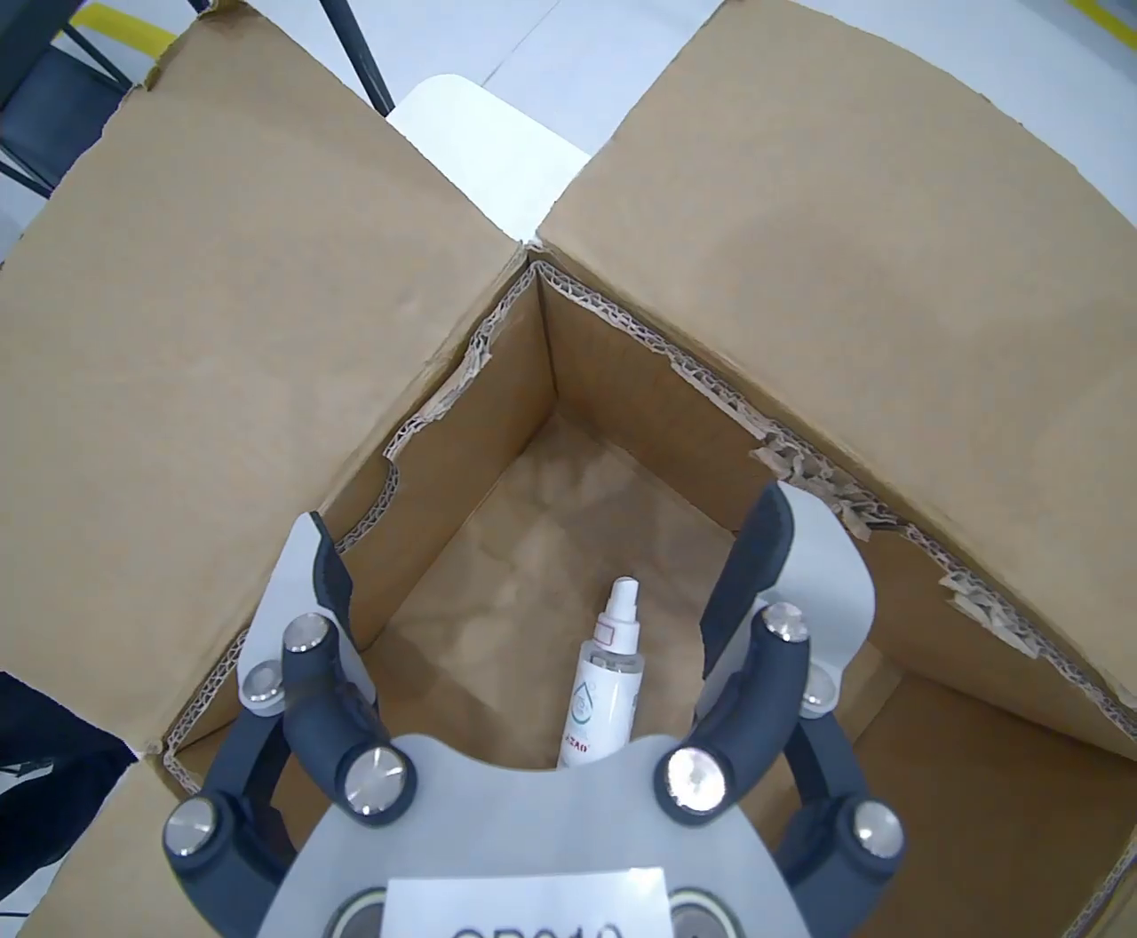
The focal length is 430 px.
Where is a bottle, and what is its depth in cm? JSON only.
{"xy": [609, 665], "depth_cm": 24.4}
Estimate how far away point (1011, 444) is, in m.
0.117
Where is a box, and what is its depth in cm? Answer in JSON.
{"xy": [814, 268], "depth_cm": 12.7}
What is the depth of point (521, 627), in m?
0.284
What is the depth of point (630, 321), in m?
0.142
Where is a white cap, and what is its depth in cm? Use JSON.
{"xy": [617, 626], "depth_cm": 25.1}
